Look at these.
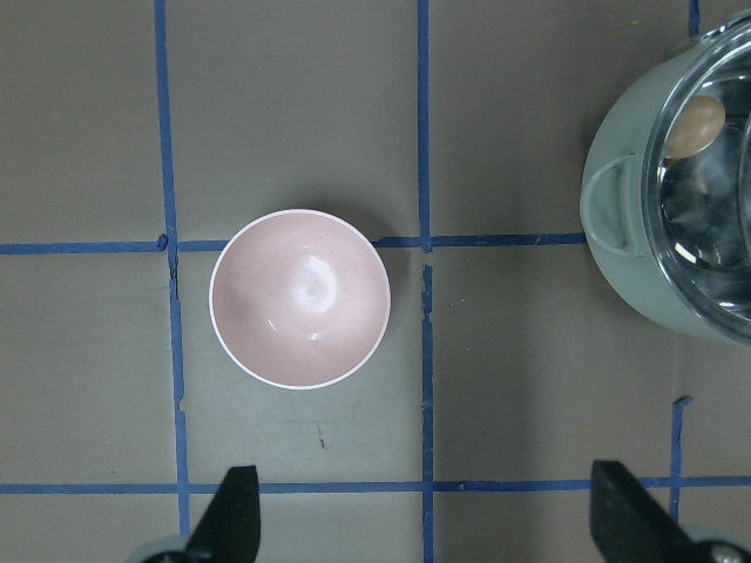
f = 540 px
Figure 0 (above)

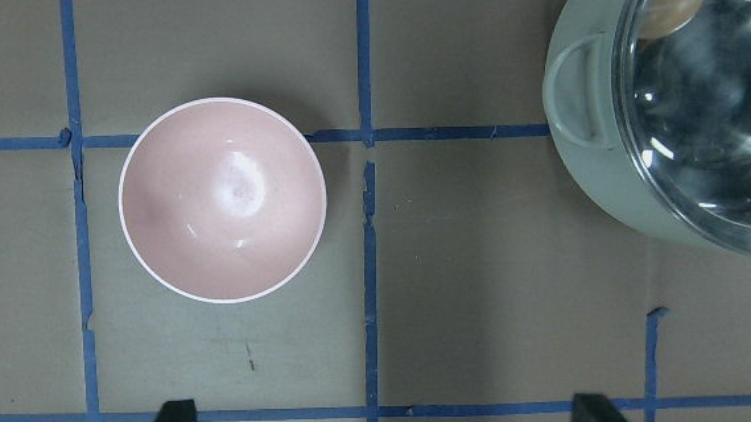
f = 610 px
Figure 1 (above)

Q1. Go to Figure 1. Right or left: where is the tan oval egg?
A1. right

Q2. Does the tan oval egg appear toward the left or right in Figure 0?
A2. right

